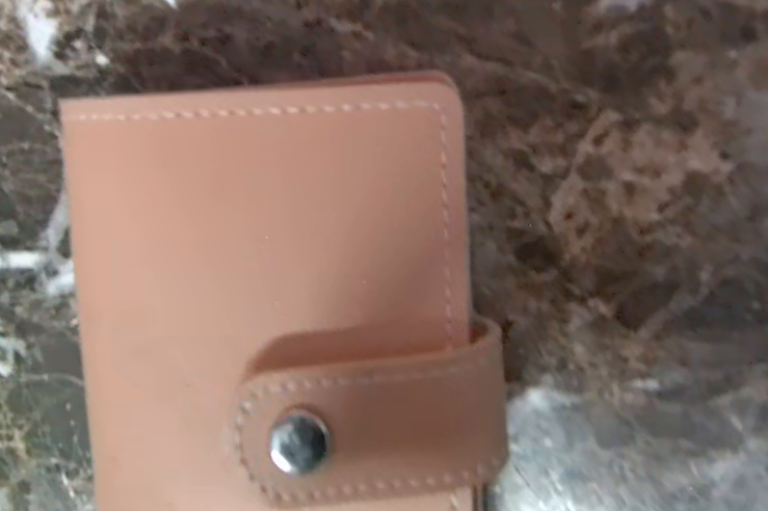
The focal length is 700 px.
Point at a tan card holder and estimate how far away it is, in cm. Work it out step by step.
Position in the image: (268, 210)
Opposite edges: (90, 430), (503, 396)
Apparent span = sqrt((503 - 90)^2 + (430 - 396)^2) = 414 px
True span ≈ 7.4 cm
Depth = focal length * true span / apparent span = 700 * 7.4 / 414 = 12.5 cm
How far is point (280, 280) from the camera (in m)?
0.114
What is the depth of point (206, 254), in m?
0.117
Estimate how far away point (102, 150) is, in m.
0.120
